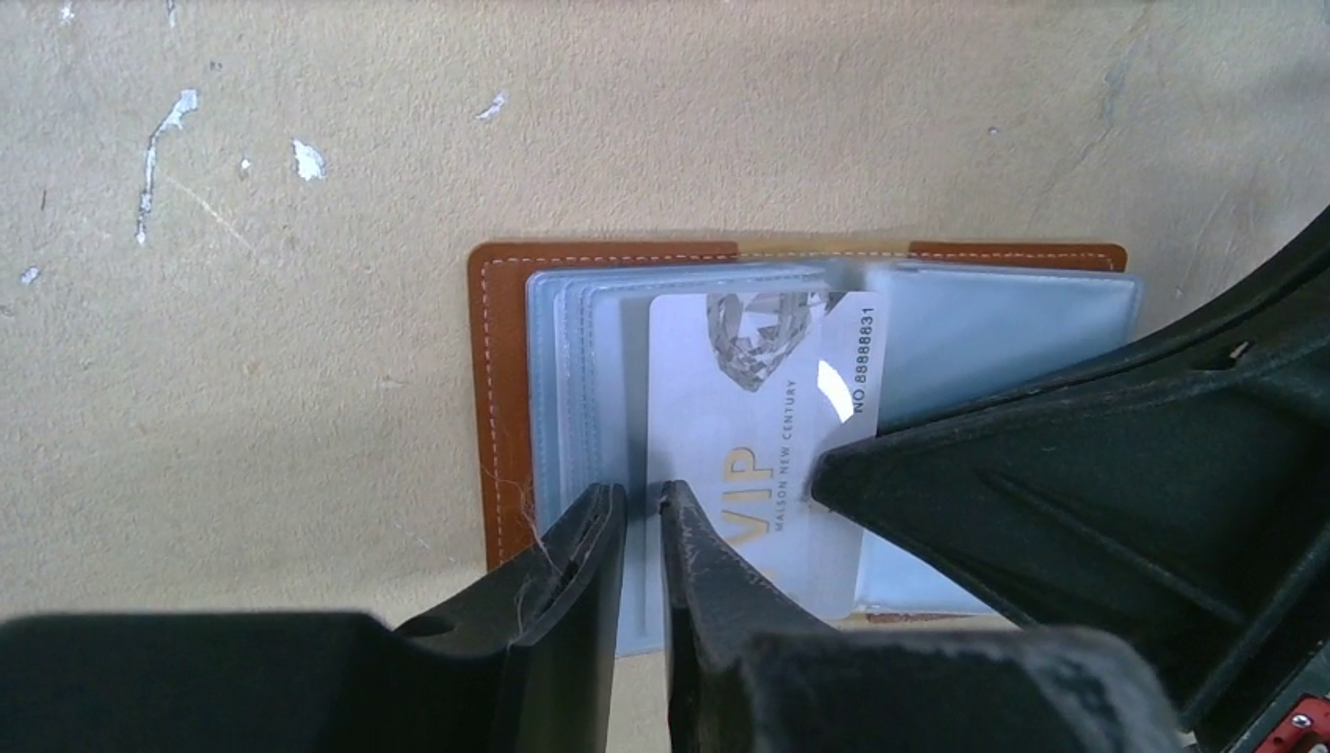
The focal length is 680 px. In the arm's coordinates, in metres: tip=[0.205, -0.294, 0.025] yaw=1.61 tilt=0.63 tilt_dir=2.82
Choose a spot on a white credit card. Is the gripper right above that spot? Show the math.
White credit card: at (737, 424)
Where the gripper would land: (626, 470)
Offset right in the image ≈ 0.023 m
Offset up in the image ≈ 0.014 m
Image right, in the arm's axes = (cos(yaw), sin(yaw)) = (cos(1.61), sin(1.61)) = (-0.039, 0.999)
Image up, in the arm's axes = (-sin(yaw), cos(yaw)) = (-0.999, -0.039)
Move = offset right * image right + offset up * image up = 0.023 * (-0.039, 0.999) + 0.014 * (-0.999, -0.039) = (-0.015, 0.022) m
Target = tip + move = (0.205, -0.294) + (-0.015, 0.022) = (0.190, -0.272) m
Length of the move = sqrt((-0.015)^2 + 0.022^2) = 0.027 m
Lined up (within 0.02 m)? 0.027 >= 0.02, so no
